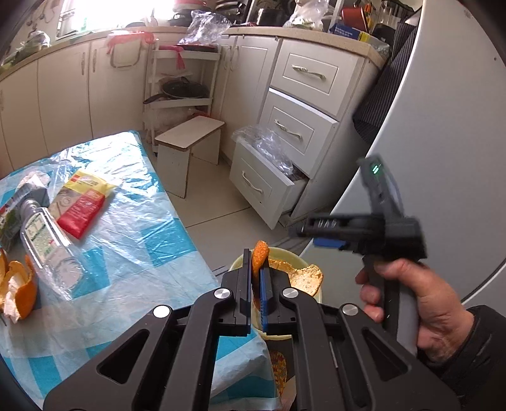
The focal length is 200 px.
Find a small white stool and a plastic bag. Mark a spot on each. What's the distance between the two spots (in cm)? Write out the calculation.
Small white stool: pixel (197, 136), depth ≈ 76.5 cm
Plastic bag: pixel (259, 136), depth ≈ 69.7 cm
Offset in the image plane ≈ 25.7 cm
Depth offset = 76.5 − 69.7 = 6.8 cm
Distance = √(offset in the image plane² + depth offset²) = √(25.7² + 6.8²) = 26.6 cm
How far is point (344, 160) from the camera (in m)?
0.65
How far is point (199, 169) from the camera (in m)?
1.02
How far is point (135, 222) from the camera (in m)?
0.21
